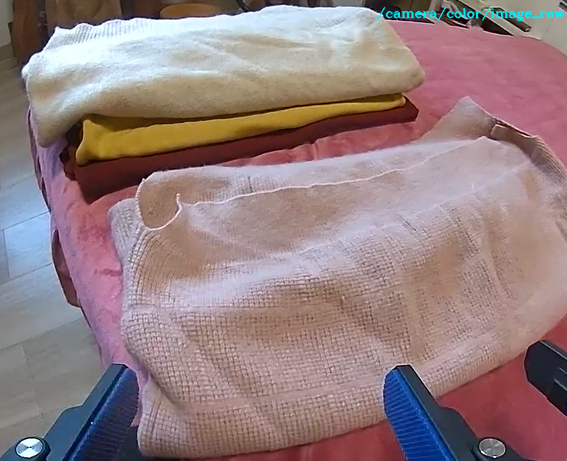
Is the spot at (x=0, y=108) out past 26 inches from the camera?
yes
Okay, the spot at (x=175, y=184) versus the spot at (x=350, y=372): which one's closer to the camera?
the spot at (x=350, y=372)
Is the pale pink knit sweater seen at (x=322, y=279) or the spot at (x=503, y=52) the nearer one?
the pale pink knit sweater seen at (x=322, y=279)
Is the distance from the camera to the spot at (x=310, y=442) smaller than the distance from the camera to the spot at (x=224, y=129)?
yes
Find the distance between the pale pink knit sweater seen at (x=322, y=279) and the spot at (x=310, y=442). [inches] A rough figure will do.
roughly 4 inches
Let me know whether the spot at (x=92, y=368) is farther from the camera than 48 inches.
no
